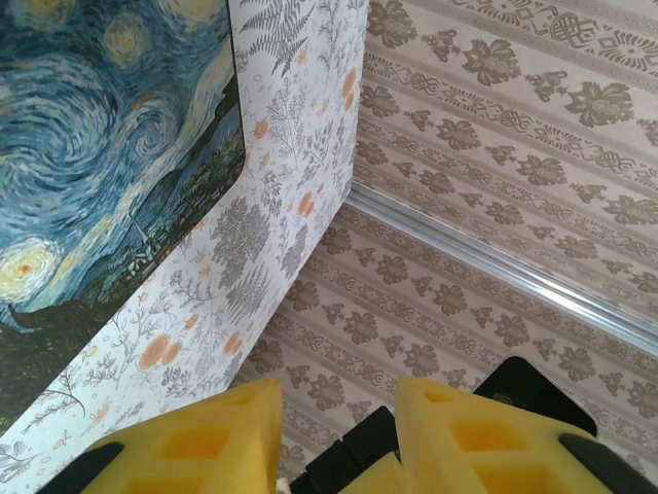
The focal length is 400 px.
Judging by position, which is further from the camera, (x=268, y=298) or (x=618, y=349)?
(x=618, y=349)

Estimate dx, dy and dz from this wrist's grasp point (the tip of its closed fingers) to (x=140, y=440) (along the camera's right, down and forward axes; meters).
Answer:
(-0.033, -0.003, -0.030)

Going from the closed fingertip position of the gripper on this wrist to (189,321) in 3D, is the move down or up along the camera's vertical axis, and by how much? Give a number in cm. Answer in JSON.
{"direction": "down", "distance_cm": 4.6}

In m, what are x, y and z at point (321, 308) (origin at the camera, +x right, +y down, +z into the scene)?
(-0.023, 0.124, 0.825)

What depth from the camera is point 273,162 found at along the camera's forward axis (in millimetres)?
441

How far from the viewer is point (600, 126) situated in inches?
19.08

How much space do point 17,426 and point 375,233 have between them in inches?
28.09

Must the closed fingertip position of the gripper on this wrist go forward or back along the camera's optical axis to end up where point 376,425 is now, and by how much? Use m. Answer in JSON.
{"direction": "forward", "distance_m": 0.079}

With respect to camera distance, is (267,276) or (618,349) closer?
(267,276)

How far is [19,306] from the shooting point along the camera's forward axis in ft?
0.418

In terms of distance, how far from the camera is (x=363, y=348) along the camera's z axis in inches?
31.33

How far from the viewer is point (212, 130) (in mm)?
178

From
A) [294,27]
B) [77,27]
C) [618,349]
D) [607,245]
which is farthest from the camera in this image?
[618,349]

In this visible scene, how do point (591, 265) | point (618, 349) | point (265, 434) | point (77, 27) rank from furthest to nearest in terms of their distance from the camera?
point (618, 349), point (591, 265), point (77, 27), point (265, 434)

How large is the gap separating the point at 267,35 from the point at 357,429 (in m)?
0.292

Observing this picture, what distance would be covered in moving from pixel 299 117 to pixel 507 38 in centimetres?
25.3

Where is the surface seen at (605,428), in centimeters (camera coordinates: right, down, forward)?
(51.0, 33.8, 74.1)

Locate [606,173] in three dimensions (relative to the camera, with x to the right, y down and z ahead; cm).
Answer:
(37.2, -10.1, 54.0)

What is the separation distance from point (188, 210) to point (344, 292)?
66.4 centimetres

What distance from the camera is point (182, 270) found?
368mm

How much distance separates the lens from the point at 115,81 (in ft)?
0.396

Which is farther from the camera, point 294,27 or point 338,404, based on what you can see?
point 338,404

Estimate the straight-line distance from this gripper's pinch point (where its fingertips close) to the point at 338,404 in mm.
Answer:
711

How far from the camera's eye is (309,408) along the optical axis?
0.752 m

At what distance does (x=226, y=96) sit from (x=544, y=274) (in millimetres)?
815

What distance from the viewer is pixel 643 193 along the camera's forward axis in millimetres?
538

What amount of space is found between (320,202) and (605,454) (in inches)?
25.37
